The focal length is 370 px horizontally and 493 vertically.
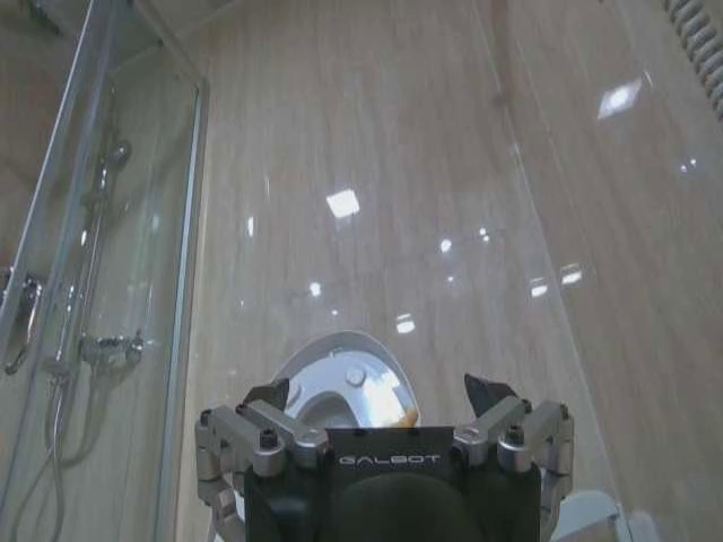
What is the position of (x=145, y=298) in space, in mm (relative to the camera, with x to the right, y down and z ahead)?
(-668, 44, 1083)

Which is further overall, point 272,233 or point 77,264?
point 272,233

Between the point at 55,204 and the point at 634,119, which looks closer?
the point at 634,119

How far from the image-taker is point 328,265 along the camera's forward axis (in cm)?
108.4

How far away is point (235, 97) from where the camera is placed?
1.46 meters

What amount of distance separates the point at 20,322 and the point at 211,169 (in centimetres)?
74.0

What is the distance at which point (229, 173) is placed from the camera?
1.34 metres

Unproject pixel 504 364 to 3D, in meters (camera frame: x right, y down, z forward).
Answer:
(0.288, 0.135, 0.776)

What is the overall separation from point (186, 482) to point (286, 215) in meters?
0.64

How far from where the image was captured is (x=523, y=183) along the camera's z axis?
0.95 meters

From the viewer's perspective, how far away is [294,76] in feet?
4.54

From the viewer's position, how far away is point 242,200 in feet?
4.19

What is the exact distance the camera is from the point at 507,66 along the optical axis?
966 mm

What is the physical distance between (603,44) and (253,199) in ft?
3.47

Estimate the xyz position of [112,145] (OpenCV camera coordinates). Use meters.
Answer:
(-0.765, -0.300, 1.076)

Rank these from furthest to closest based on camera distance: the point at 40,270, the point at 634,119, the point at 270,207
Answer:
the point at 270,207 > the point at 40,270 > the point at 634,119

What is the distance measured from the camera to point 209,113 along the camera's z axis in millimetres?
1482

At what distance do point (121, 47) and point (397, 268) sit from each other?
3.398 feet

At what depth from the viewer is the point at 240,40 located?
1554mm

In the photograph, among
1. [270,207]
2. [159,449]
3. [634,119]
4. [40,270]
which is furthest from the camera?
[270,207]

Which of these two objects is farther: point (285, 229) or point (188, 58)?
point (188, 58)

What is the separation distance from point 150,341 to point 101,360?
0.15 metres

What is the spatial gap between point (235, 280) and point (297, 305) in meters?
0.25
